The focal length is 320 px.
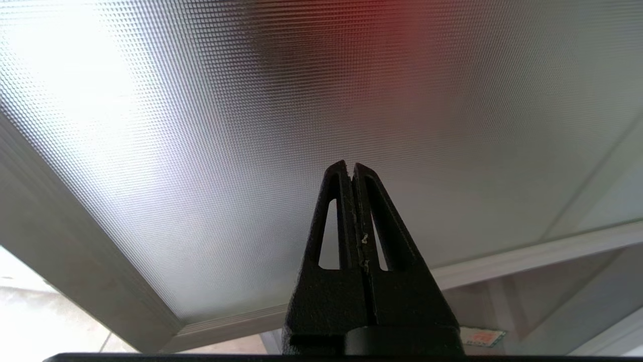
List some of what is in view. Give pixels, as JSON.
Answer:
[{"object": "door", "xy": [281, 125]}]

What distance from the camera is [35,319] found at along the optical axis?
116.6cm

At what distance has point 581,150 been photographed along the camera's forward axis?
0.963 ft

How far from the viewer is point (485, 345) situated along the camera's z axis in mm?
640

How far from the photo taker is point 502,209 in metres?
0.336
